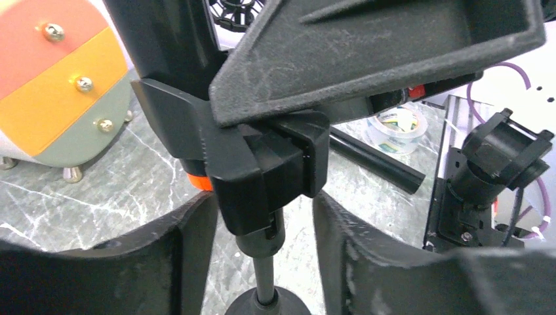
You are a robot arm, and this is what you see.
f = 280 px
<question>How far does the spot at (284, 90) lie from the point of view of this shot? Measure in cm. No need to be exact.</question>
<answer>8 cm</answer>
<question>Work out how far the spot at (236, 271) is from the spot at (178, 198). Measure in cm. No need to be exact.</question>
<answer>15 cm</answer>
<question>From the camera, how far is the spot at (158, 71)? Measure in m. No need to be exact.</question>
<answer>0.10 m</answer>
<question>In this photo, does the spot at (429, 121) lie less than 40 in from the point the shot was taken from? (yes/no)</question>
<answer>yes</answer>
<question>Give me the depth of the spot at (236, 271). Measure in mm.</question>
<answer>366 mm</answer>
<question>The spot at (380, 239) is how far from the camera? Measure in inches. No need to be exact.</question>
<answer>3 in</answer>
